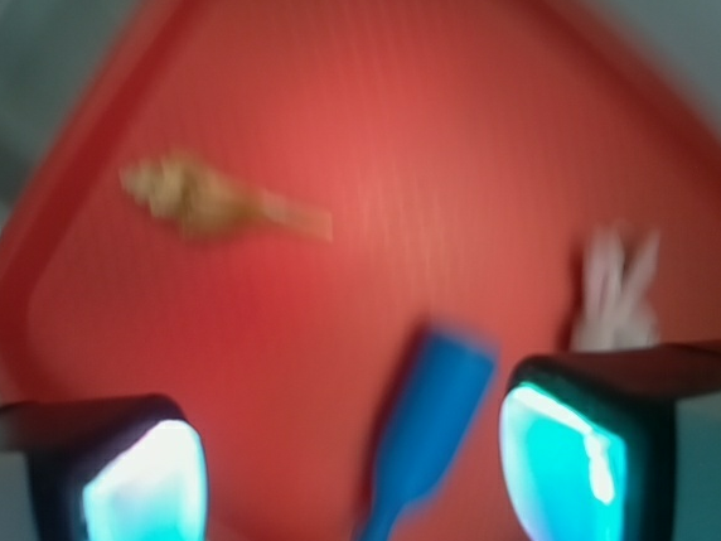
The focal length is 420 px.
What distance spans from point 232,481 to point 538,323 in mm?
167

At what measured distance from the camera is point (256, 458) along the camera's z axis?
0.640ft

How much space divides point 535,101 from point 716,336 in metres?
0.162

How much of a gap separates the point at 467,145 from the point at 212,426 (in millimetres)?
179

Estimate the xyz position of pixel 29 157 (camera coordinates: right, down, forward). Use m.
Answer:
(-0.156, -0.054, 0.184)

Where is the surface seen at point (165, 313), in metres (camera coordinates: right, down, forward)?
(-0.090, 0.020, 0.188)

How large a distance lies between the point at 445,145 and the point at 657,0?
143mm

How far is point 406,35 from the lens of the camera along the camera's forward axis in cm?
19.1

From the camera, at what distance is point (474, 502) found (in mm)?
206

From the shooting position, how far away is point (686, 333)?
211mm

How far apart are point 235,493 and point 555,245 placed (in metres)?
0.197

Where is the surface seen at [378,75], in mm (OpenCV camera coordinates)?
(8, -91, 191)

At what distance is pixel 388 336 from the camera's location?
197mm

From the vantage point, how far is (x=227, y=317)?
191 mm

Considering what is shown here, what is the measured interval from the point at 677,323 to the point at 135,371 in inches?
10.79

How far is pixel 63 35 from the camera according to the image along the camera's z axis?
0.594ft

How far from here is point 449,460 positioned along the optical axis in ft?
0.575

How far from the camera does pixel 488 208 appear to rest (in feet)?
0.652
